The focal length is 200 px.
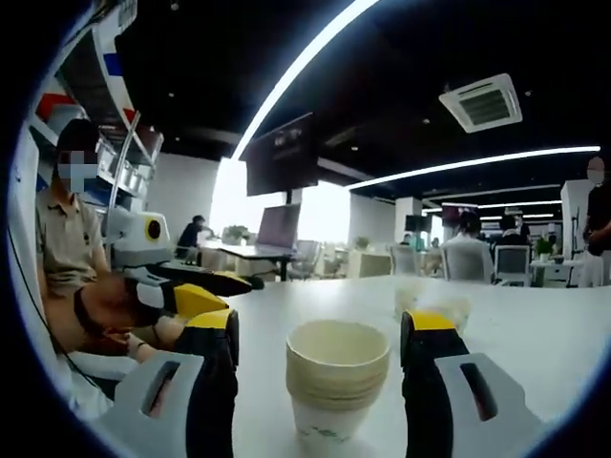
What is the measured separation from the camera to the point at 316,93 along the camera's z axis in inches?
96.94

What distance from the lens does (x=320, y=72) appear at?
2057 mm

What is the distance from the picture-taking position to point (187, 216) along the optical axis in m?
4.157

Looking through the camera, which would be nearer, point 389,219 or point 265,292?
point 265,292

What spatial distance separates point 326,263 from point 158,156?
4.964 metres

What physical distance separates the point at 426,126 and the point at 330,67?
5.974 ft

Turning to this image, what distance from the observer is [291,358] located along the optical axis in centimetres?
10.4

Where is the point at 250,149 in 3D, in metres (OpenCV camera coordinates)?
(-0.446, -0.504, 1.267)

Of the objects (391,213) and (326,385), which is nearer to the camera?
(326,385)

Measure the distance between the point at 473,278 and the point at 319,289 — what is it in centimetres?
120.7

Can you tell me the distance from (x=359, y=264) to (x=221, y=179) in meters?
3.952

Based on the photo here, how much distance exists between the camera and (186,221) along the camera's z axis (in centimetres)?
413.7

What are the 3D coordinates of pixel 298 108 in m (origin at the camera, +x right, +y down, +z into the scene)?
(-0.279, -1.830, 2.847)

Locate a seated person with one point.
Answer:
[62, 248]

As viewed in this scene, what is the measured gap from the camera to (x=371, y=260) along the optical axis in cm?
394.3

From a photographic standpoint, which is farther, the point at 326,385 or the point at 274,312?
the point at 274,312

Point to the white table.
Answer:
(535, 334)

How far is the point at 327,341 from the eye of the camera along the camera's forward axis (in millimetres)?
135

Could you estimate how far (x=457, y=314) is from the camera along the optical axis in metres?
0.282
